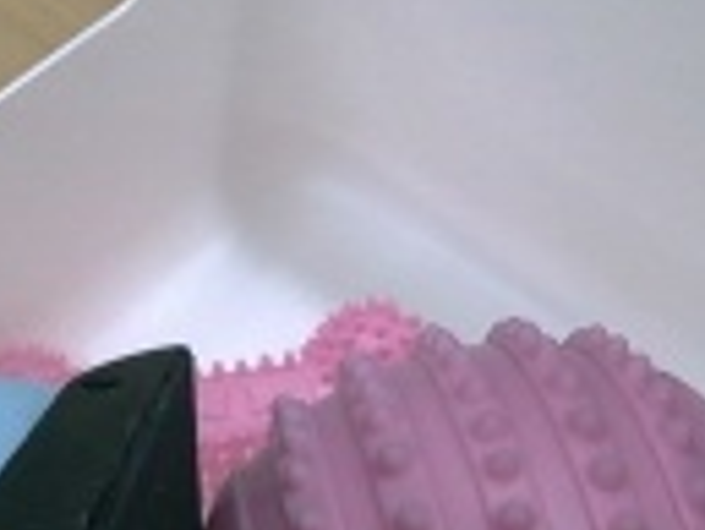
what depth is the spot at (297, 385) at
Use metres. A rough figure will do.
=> 0.28 m
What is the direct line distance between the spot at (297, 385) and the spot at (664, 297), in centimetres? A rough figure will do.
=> 9 cm
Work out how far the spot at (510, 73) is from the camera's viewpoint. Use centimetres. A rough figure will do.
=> 29 cm
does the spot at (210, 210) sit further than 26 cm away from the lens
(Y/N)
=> Y
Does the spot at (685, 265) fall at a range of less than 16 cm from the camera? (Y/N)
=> N
